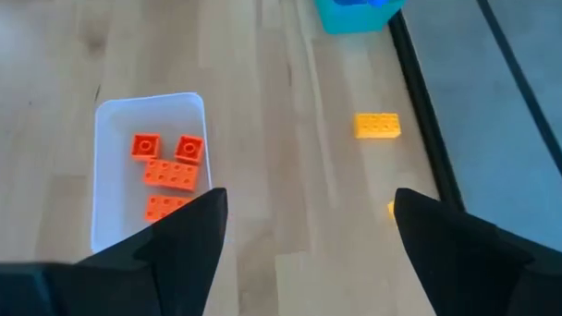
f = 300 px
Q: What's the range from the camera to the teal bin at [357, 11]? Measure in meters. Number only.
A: 0.473
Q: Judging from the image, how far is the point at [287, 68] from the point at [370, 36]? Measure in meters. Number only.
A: 0.168
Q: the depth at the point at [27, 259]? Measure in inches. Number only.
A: 13.7
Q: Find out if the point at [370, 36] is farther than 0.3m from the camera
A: yes
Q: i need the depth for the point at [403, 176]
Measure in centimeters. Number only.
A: 44.0
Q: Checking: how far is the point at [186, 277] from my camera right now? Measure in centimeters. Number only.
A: 8.0
